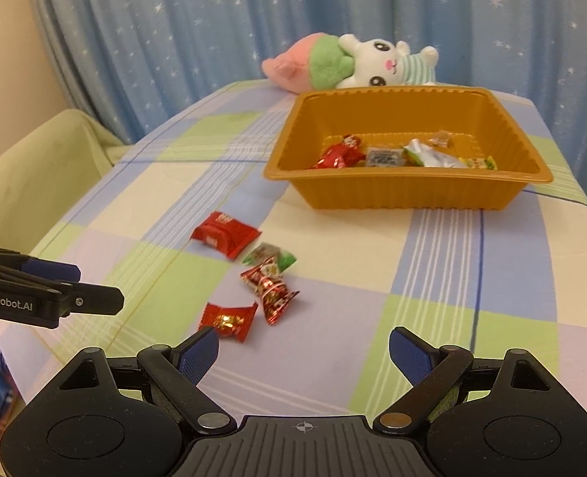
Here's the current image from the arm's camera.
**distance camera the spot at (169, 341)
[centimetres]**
24.2 centimetres

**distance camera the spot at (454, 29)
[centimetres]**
55.5 centimetres

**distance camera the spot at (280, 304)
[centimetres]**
23.7 centimetres

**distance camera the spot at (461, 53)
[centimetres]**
58.9 centimetres

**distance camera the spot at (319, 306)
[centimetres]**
24.1 centimetres

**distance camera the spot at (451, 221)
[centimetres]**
27.8 centimetres

